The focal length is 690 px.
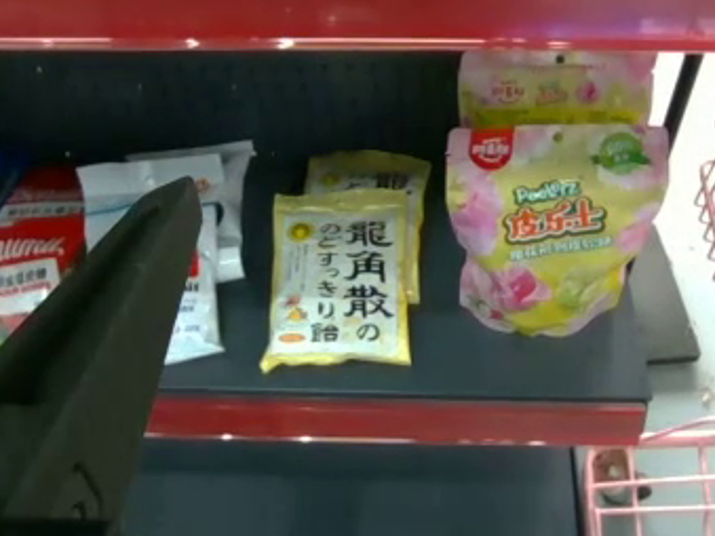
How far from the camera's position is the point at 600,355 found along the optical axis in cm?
60.9

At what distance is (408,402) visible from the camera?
59.4cm

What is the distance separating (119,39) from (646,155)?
386 millimetres

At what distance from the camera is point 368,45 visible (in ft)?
0.898

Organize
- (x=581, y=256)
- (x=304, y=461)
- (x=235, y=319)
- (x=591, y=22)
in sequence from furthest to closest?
(x=304, y=461), (x=235, y=319), (x=581, y=256), (x=591, y=22)

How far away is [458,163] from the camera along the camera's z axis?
1.705ft

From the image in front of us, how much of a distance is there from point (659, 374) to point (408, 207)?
617 millimetres

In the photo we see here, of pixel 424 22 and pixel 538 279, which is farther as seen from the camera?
pixel 538 279

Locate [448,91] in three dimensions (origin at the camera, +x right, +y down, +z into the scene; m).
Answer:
(0.091, -0.178, 0.688)

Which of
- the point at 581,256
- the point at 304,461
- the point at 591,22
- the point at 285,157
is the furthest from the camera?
the point at 304,461

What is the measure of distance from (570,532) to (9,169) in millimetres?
809

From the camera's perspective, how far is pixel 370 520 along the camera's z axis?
0.937 m

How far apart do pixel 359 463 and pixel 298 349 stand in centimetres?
42.4

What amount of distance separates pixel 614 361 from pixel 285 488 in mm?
533

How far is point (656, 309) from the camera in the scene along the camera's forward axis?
1113mm

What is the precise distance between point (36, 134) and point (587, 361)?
2.049 ft

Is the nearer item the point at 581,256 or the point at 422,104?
the point at 581,256

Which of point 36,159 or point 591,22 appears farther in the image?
point 36,159

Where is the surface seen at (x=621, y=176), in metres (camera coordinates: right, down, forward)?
(0.199, -0.069, 0.509)

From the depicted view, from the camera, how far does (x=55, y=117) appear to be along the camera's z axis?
0.760 m

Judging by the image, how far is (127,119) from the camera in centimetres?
75.3

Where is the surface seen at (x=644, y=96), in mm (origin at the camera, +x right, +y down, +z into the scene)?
(244, -146, 567)

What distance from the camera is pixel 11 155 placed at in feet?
2.603
